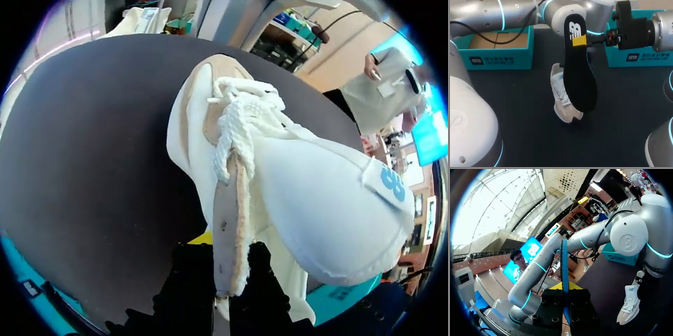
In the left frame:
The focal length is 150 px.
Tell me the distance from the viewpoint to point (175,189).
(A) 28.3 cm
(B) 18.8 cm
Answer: (B)
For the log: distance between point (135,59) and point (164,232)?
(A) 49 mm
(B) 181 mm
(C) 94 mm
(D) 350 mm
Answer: (D)
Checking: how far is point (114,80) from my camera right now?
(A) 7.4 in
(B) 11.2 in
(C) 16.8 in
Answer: (A)
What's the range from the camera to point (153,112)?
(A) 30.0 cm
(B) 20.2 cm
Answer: (B)
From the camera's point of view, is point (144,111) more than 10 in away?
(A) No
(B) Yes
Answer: (A)
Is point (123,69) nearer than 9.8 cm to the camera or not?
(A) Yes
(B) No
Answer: (B)
